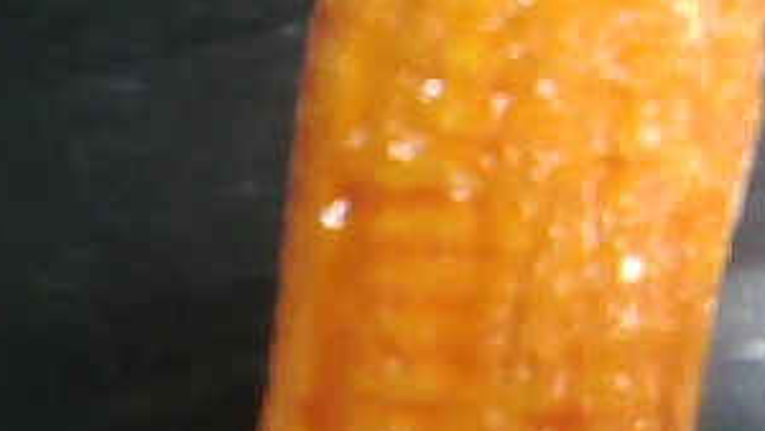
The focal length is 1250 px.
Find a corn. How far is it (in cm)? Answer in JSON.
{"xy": [531, 110], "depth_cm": 8.9}
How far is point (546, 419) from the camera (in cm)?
9.1
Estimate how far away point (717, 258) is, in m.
0.098
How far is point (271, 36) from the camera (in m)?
0.134
